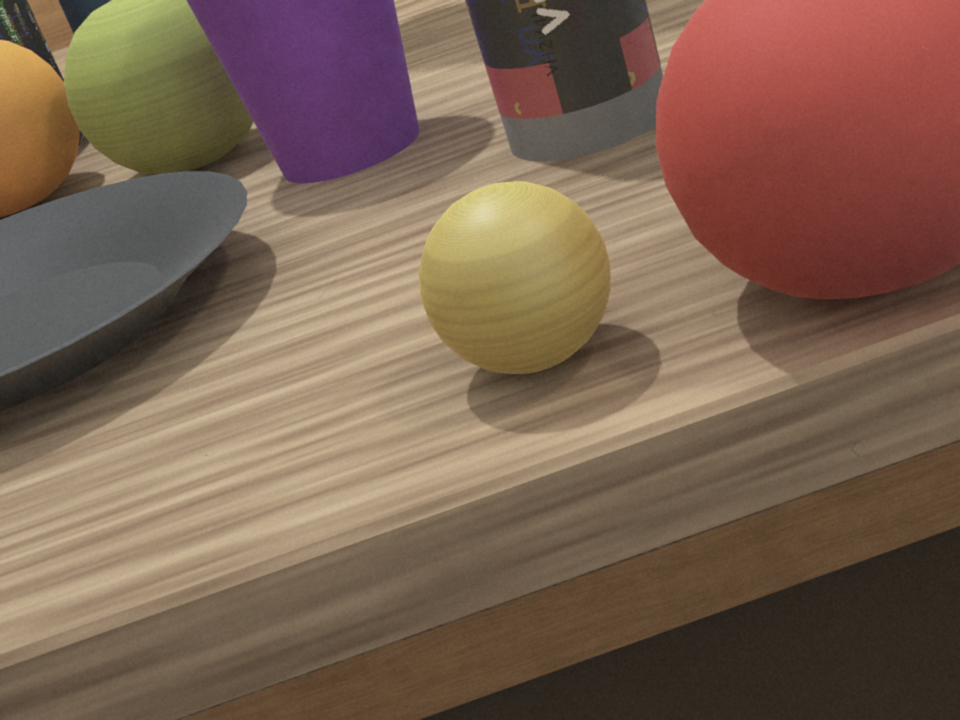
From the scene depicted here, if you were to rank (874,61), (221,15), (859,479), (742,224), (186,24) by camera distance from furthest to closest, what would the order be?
1. (859,479)
2. (186,24)
3. (221,15)
4. (742,224)
5. (874,61)

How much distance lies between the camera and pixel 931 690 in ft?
3.77

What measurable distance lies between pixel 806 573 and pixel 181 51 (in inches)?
40.16

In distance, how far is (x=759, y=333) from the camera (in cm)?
26.7

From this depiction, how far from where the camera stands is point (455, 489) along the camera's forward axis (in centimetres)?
24.9

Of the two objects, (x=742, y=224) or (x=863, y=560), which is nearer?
(x=742, y=224)

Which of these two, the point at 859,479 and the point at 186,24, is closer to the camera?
the point at 186,24

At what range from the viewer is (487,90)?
501 mm

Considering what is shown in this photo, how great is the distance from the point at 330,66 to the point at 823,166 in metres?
0.25

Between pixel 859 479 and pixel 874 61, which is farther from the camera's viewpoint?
pixel 859 479

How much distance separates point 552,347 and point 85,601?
110 mm

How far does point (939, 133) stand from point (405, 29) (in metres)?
0.47

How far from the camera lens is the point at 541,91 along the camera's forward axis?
0.39 m

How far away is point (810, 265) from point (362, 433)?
0.10 meters

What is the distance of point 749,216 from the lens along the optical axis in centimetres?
24.1

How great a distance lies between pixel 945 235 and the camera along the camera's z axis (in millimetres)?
236

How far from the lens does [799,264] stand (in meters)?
0.24

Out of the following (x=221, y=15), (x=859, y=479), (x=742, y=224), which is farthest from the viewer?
(x=859, y=479)

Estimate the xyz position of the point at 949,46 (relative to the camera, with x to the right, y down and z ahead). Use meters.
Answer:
(0.085, -0.057, 0.224)

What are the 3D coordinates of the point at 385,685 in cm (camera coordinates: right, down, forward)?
(-9.9, 33.9, 129.3)

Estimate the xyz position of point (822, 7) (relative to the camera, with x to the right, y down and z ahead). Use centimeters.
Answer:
(6.3, -6.5, 22.9)

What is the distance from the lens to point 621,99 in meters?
0.39

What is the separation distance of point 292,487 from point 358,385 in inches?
1.63
